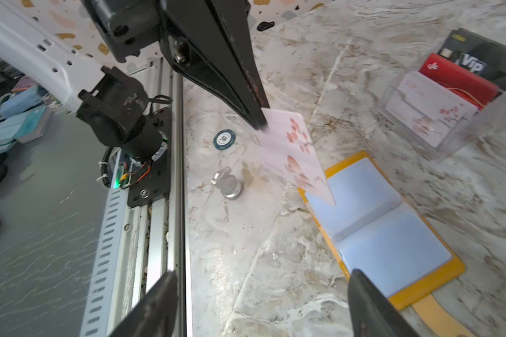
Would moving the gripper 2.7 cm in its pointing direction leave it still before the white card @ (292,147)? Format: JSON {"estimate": true}
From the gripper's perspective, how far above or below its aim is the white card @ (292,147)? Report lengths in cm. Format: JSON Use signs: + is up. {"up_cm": 1.9}
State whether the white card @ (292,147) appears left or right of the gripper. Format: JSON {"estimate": "right"}
